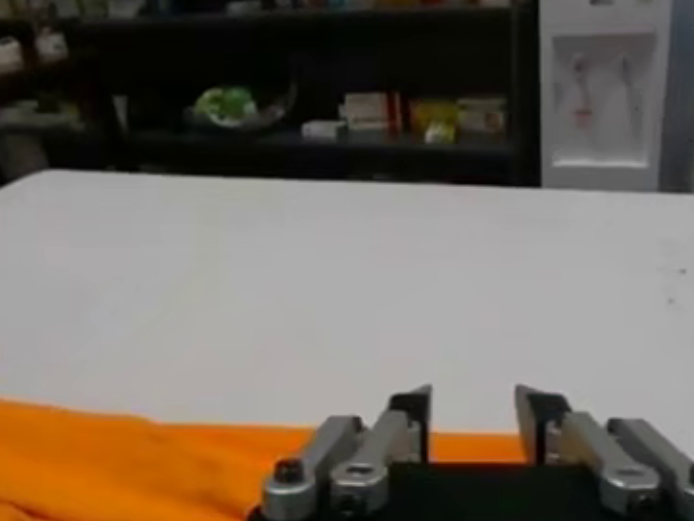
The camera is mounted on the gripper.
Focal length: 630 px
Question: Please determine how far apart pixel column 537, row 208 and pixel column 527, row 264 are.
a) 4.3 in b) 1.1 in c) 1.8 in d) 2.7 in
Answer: a) 4.3 in

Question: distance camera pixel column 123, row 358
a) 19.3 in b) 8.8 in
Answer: a) 19.3 in

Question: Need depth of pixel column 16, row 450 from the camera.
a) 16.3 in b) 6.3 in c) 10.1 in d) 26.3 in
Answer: a) 16.3 in

